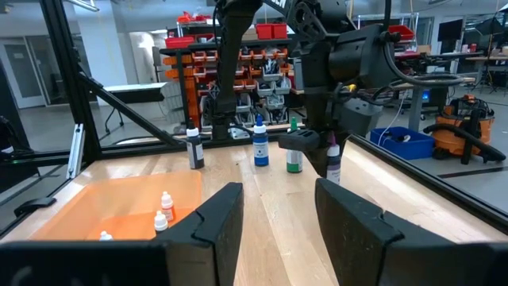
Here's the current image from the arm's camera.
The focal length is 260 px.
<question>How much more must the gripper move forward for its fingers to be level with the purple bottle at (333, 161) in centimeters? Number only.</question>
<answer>29.3</answer>
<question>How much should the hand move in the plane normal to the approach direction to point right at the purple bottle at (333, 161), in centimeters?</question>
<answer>right by 11.8, down by 12.1</answer>
